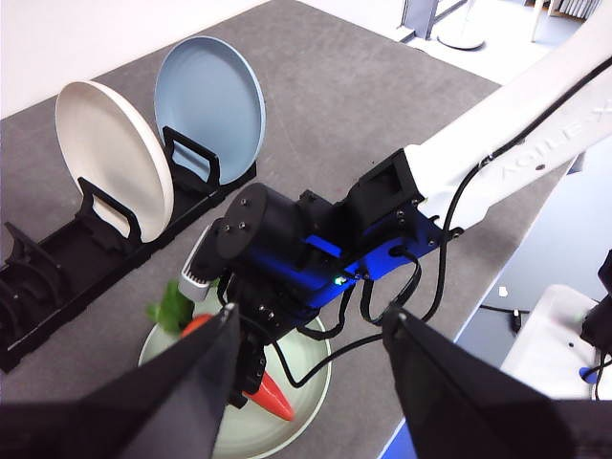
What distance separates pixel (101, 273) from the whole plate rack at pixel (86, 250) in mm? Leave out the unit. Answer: 59
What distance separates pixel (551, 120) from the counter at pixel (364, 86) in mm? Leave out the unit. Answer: 641
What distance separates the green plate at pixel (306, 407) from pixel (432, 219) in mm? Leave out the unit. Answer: 256
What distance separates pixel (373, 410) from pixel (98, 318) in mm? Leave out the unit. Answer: 331
